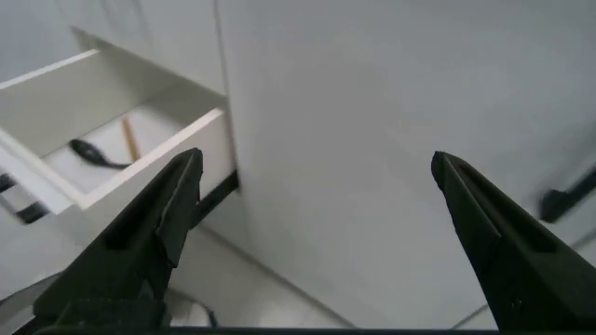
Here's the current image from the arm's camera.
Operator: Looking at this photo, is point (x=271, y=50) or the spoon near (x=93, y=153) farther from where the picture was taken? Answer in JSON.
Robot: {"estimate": "spoon near (x=93, y=153)"}
